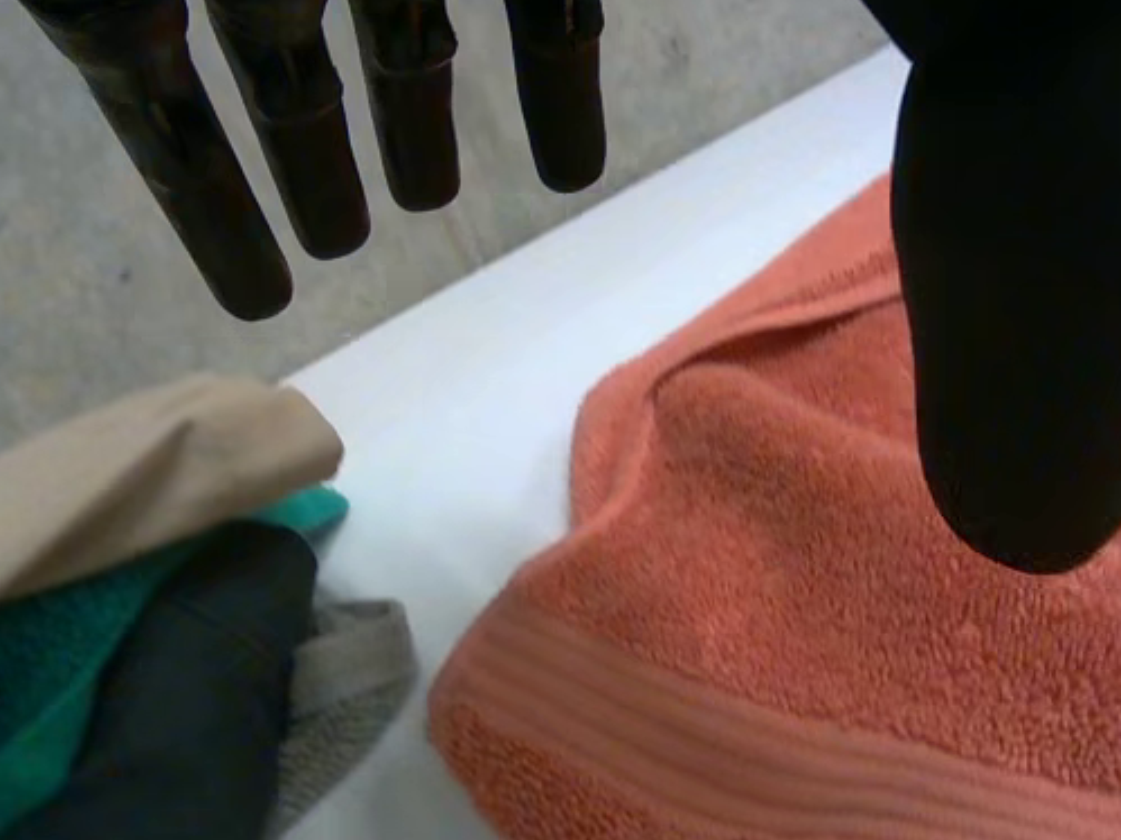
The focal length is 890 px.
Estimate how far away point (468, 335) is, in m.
0.50
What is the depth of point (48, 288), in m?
0.50
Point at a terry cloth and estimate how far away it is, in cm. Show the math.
Position in the image: (353, 674)
Edges: (291, 706), (391, 721)
Size in the image = √((391 − 291)² + (721 − 706)²) = 101 px
Real size ≈ 2.7 cm
Distance from the camera = focal length × real size / size in the image = 890 × 2.7 / 101 = 23.8 cm
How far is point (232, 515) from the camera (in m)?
0.23
